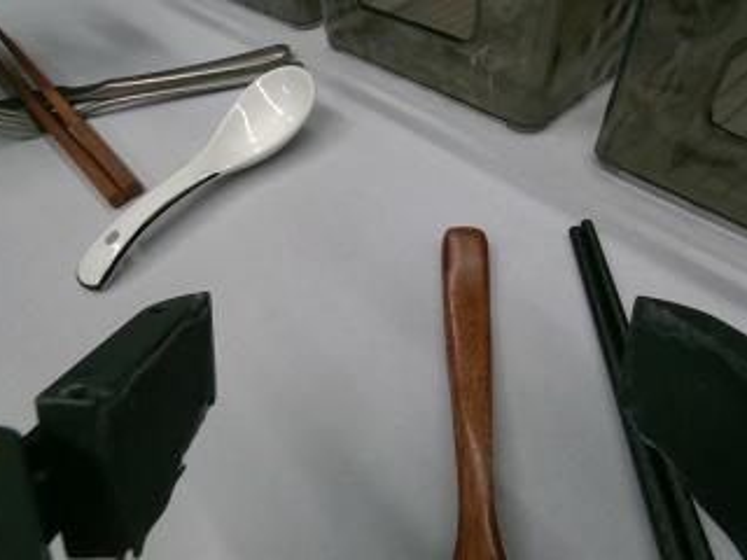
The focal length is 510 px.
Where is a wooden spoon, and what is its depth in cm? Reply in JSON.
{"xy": [470, 374], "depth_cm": 14.4}
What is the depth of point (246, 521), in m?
0.130
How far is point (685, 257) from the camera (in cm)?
16.9
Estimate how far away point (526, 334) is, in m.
0.157
